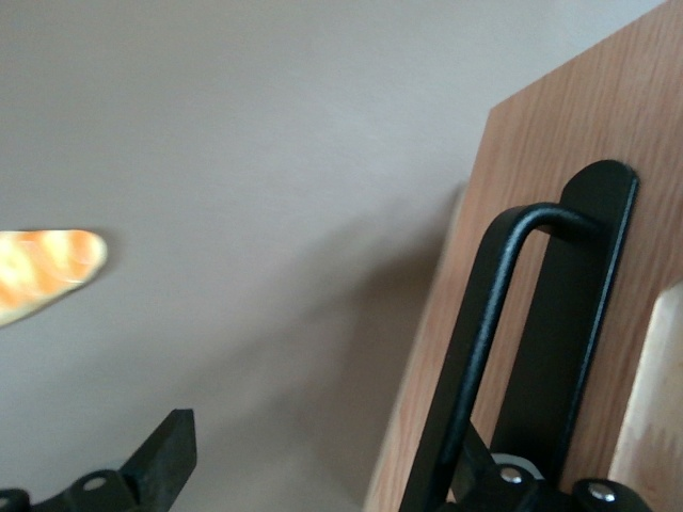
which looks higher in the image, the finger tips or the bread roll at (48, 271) The bread roll at (48, 271).
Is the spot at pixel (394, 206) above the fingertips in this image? Yes.
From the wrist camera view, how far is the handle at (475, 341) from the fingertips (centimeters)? 7.2 centimeters.
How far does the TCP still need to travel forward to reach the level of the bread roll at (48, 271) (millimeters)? 144 millimeters.
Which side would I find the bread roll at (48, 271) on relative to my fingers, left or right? Left.
